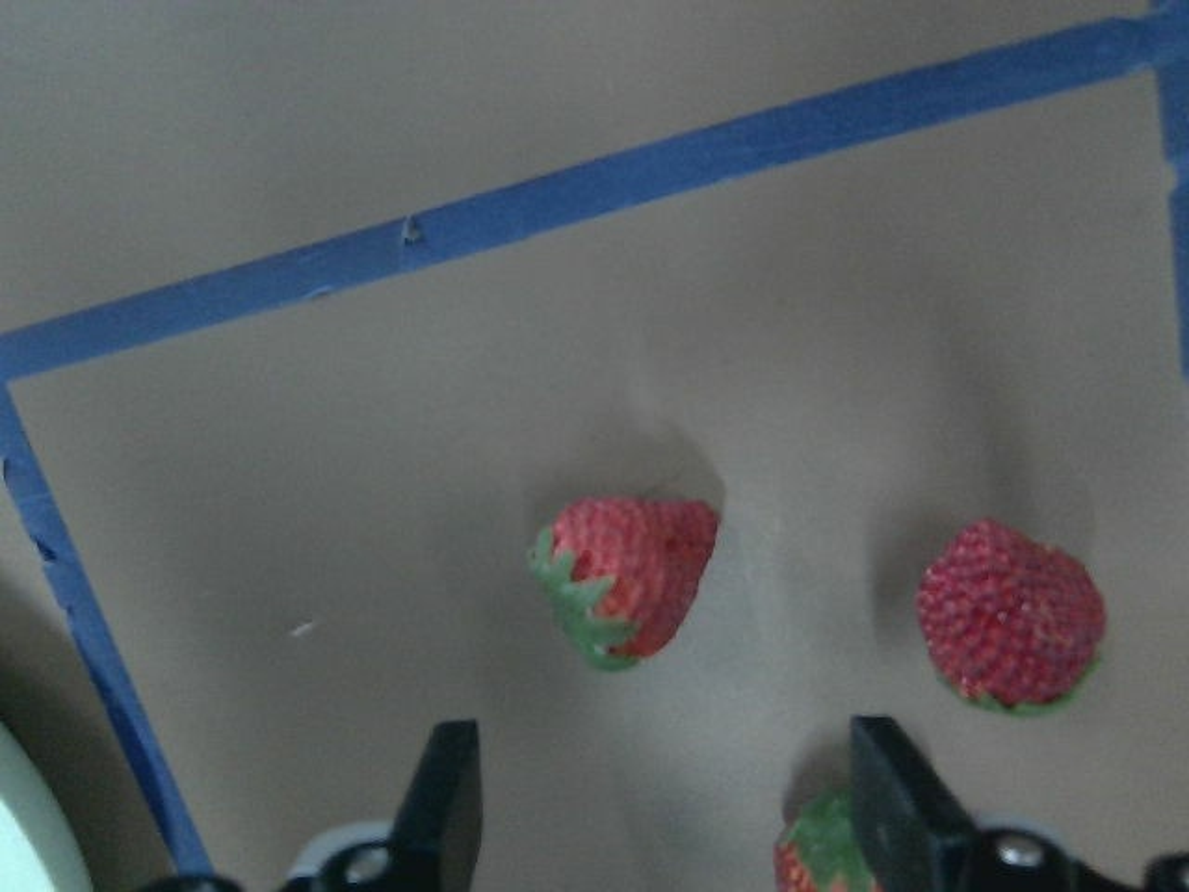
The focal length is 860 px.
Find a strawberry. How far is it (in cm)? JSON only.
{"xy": [617, 562], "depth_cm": 15.1}
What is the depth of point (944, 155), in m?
0.151
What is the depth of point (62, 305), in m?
0.175
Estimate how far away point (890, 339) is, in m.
0.160
